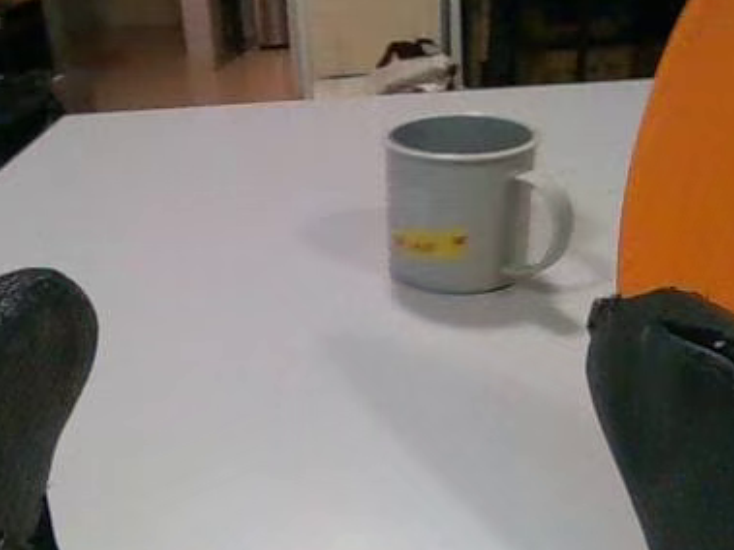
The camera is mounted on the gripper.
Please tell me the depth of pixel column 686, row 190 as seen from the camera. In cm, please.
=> About 21.2cm from the camera.
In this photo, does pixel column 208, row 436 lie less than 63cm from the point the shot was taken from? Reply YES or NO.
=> YES
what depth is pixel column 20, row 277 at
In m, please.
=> 0.088m or so.
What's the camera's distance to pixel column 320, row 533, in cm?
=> Pixel column 320, row 533 sits about 28.8cm away.
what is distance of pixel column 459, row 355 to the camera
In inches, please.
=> Maybe 15.3in.
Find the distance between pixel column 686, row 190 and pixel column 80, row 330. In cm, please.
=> It's about 16.7cm.
